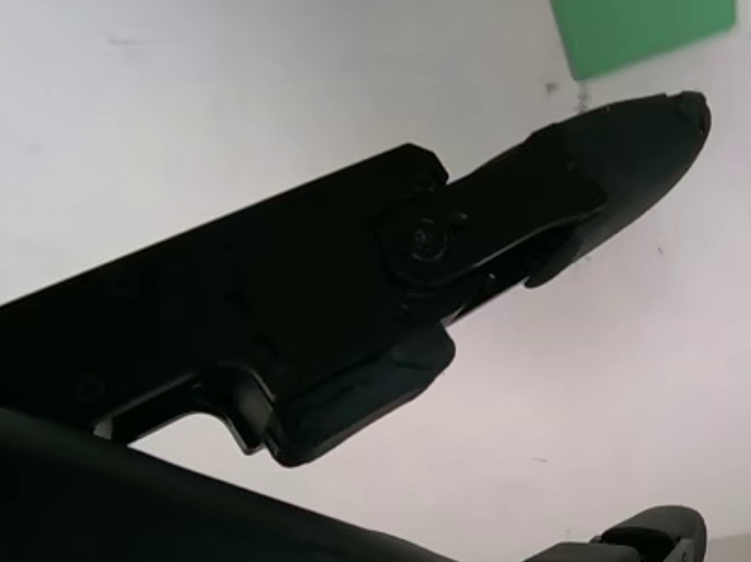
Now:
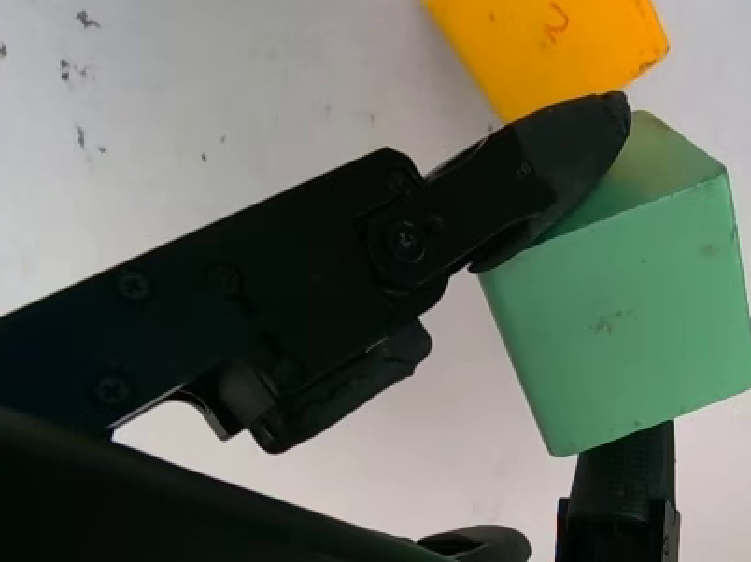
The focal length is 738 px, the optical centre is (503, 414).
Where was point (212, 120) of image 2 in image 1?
[672, 222]
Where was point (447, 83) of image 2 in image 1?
out of view
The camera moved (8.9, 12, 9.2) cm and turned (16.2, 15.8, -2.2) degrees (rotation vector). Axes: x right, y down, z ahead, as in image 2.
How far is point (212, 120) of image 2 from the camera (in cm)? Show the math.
Same point in image 1: (672, 222)
Lens distortion: small
With the camera's turn undone = (672, 222) rotated by (-16.2, -15.8, 2.2) degrees = (465, 440)
Disparity in y = 440 - 120 = 320 px
Pixels from centre = 440 - 414 = 26 px
Depth = (focal length × move down - pixels from centre × move ahead) / disparity = (738 × 12 - 26 × 9.2) / 320 = (8856 - 239.2) / 320 = 8616.8 / 320 = 26.9 cm
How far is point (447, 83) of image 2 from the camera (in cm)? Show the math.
Same point in image 1: out of view, so can't triangulate
Estimated depth ≈ 27.6 cm
